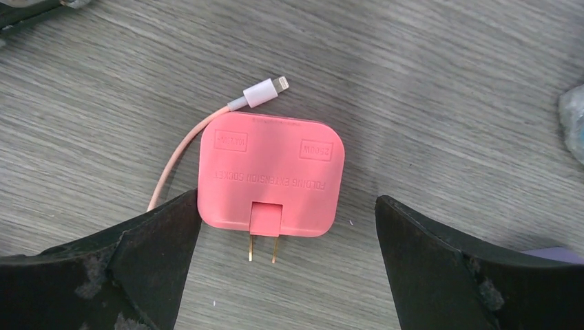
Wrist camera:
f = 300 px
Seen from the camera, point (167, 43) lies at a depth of 138 millimeters.
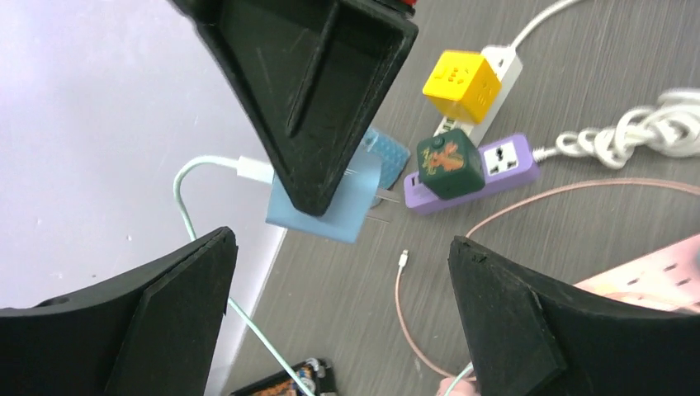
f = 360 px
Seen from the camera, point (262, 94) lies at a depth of 122 millimeters.
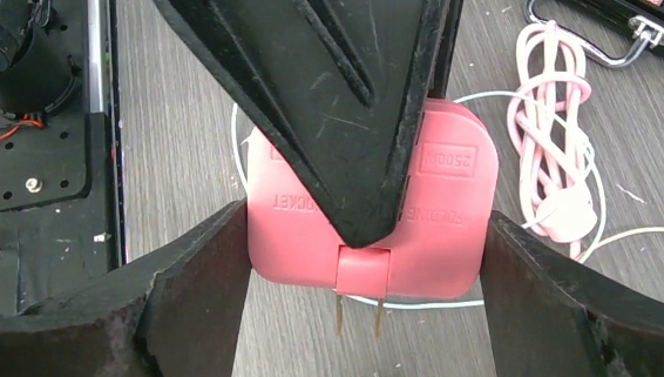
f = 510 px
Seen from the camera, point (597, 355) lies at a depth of 68 millimeters.
